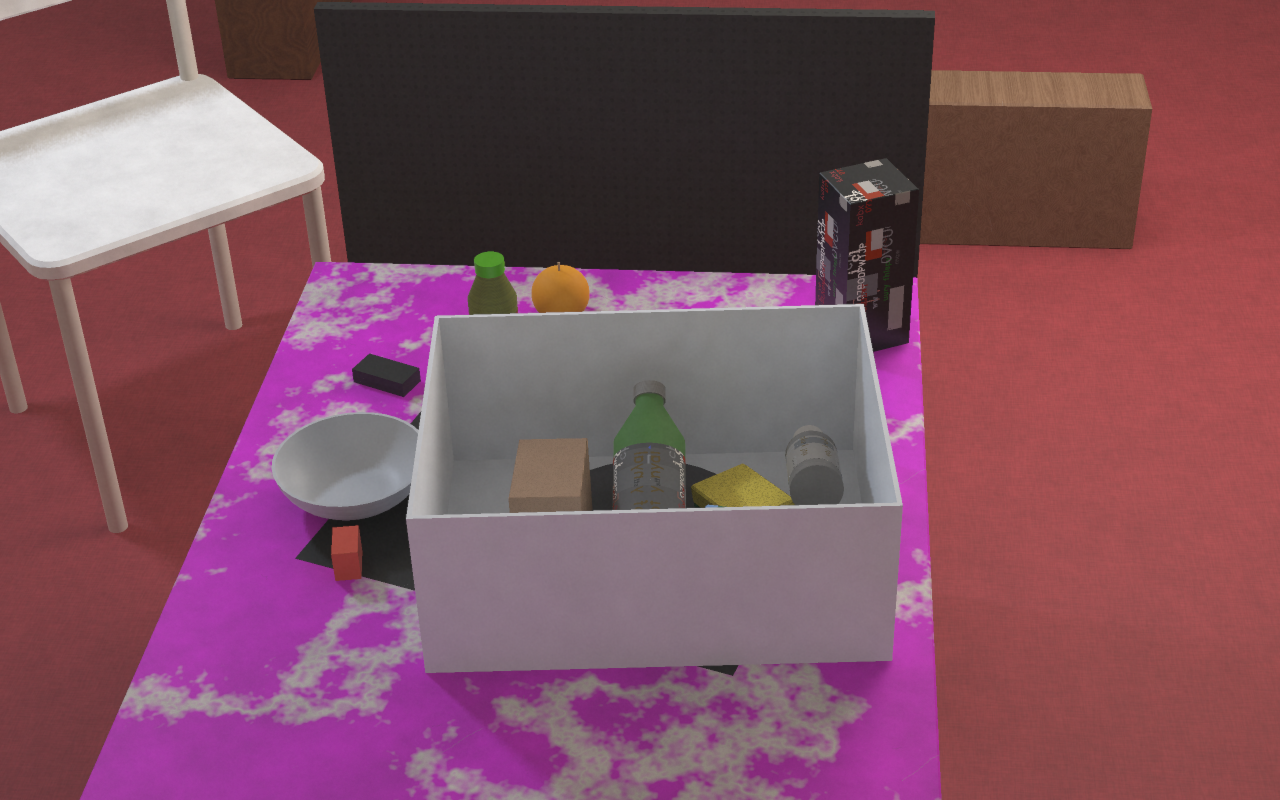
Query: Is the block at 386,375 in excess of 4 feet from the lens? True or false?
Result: True
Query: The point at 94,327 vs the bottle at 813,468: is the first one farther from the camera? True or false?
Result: True
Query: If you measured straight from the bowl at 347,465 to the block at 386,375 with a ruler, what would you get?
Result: 0.5 feet
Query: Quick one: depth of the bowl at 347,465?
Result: 6.1 feet
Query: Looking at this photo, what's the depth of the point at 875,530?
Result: 5.1 feet
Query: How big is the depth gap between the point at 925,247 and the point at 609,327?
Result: 5.2 feet
